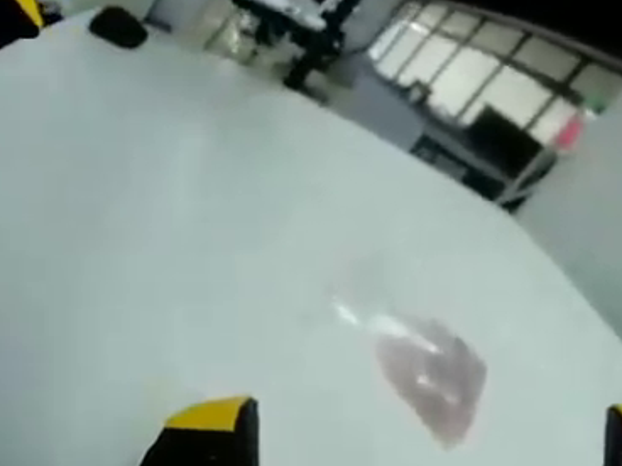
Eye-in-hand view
The camera sees the spot at pixel 296,336 at a depth of 0.6 ft.
By my estimate, the spot at pixel 457,105 is 13.5 ft from the camera.
The depth of the spot at pixel 551,83 is 10.0 ft.
The spot at pixel 546,191 is at a depth of 7.3 ft.
Of the two, the spot at pixel 406,191 and the spot at pixel 616,166, the one nearest the camera is the spot at pixel 406,191.
